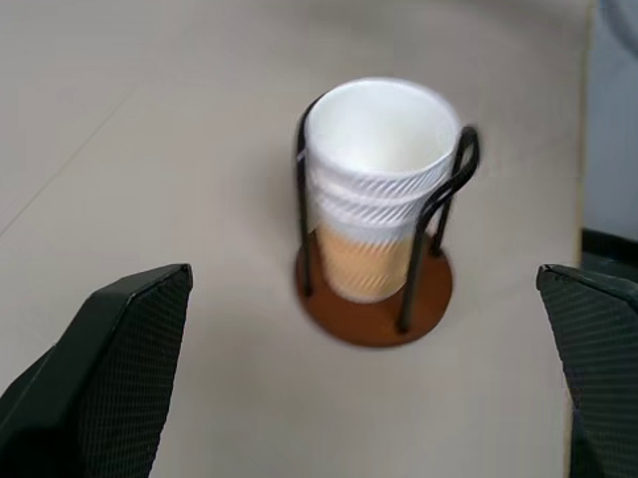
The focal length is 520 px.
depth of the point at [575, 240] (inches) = 14.2
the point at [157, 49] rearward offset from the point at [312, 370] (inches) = 8.4
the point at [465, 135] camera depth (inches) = 9.8
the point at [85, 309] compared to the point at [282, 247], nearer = point at [85, 309]
